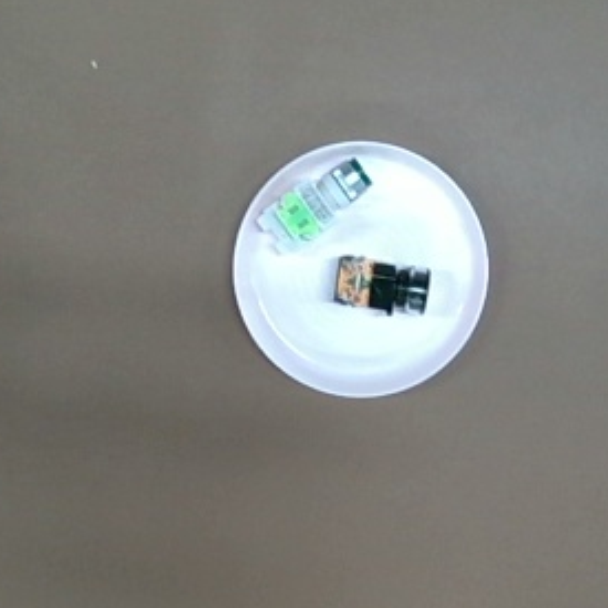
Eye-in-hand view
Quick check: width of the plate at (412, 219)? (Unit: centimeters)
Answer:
I'd say 18.6 cm.
